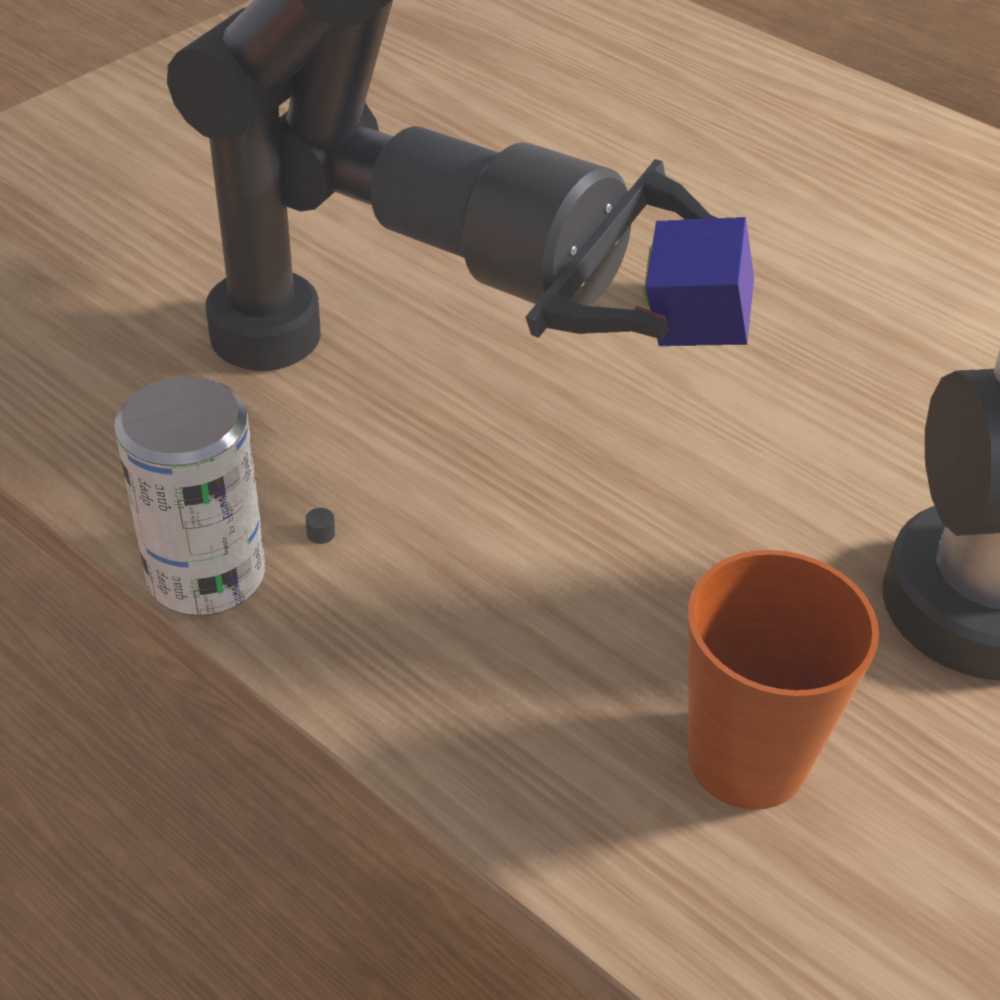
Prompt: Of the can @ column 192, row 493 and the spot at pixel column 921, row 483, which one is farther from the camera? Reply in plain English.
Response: Of the spot at pixel column 921, row 483 and the can @ column 192, row 493, the one farther from the camera is the spot at pixel column 921, row 483.

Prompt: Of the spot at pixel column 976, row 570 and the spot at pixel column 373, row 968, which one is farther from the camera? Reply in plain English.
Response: Of the spot at pixel column 373, row 968 and the spot at pixel column 976, row 570, the one farther from the camera is the spot at pixel column 373, row 968.

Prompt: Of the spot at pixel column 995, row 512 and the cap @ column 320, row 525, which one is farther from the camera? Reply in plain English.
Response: Of the cap @ column 320, row 525 and the spot at pixel column 995, row 512, the one farther from the camera is the cap @ column 320, row 525.

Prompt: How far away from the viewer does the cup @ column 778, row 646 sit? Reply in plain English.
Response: The distance between the lens and the cup @ column 778, row 646 is 74.4 centimeters.

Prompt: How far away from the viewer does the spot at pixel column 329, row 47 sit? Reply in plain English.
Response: From the lens, the spot at pixel column 329, row 47 is about 79.1 centimeters away.

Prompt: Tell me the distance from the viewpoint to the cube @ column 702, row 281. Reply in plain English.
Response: The picture puts the cube @ column 702, row 281 at a depth of 74.3 centimeters.

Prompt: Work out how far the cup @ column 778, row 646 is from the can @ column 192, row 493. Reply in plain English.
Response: As the crow flies, the cup @ column 778, row 646 to the can @ column 192, row 493 is 30.3 centimeters.

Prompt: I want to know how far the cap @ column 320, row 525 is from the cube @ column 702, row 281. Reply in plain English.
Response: A string stretched from the cap @ column 320, row 525 to the cube @ column 702, row 281 would measure 26.0 centimeters.

